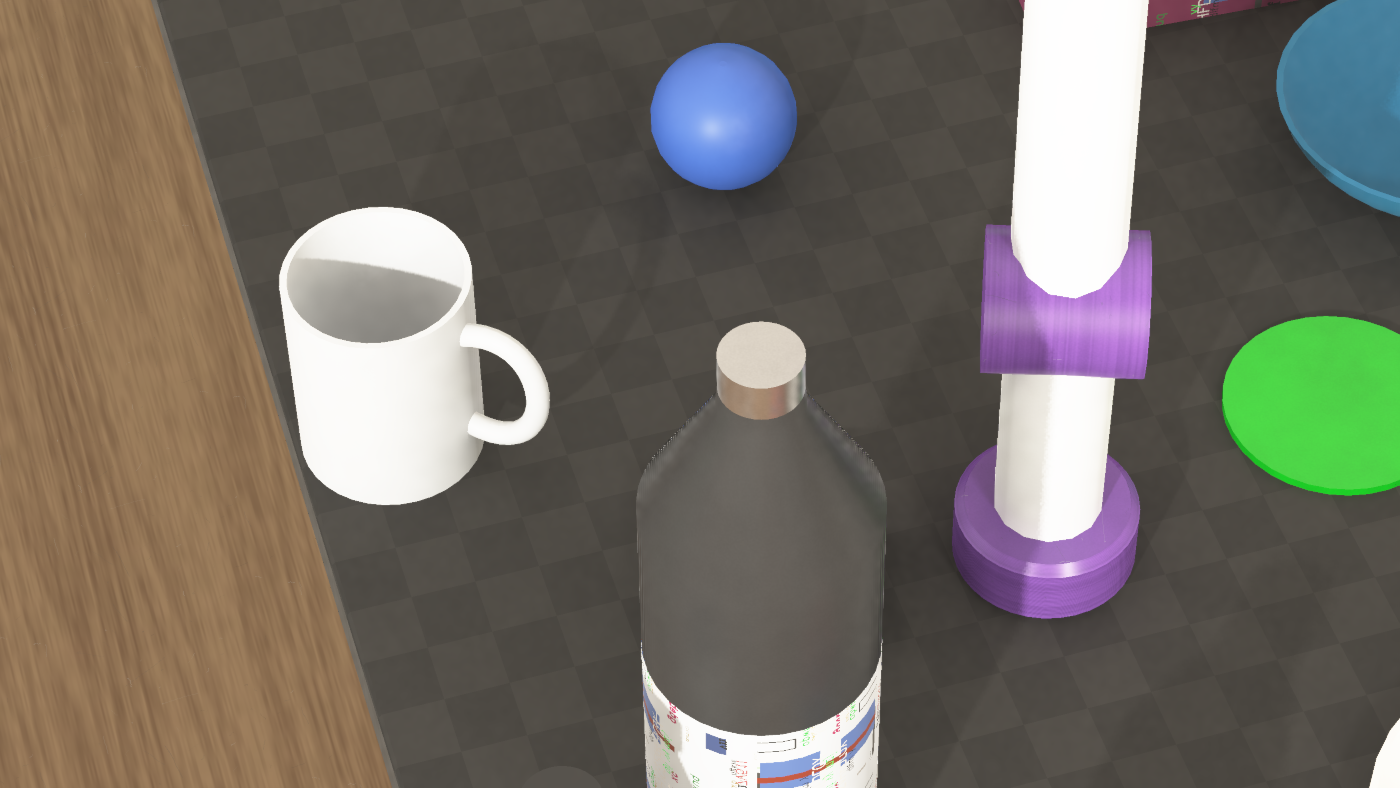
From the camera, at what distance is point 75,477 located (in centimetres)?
286.6

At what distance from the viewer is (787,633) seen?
1343 mm

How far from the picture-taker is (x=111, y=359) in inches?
115.82

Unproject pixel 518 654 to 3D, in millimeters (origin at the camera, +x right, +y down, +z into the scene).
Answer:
(-75, 108, 1606)

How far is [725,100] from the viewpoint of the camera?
5.678 feet

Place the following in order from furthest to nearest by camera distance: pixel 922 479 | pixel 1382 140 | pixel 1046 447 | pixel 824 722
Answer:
pixel 1382 140, pixel 922 479, pixel 1046 447, pixel 824 722

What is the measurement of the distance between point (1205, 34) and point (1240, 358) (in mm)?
209

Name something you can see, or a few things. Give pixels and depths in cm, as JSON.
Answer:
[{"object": "mug", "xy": [404, 388], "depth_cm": 160.5}, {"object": "ball", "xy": [723, 116], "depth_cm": 173.0}]

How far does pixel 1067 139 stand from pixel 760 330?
0.197 meters

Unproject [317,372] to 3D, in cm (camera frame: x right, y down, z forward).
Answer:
(-15.9, -0.9, 160.7)

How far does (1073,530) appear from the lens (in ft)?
5.231

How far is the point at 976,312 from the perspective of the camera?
5.669ft

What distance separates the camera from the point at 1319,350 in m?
1.705

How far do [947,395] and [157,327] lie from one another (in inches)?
53.99

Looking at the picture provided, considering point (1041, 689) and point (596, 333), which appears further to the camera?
point (596, 333)

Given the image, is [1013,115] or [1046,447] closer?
[1046,447]

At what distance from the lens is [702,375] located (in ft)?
5.596

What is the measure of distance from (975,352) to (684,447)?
403 millimetres
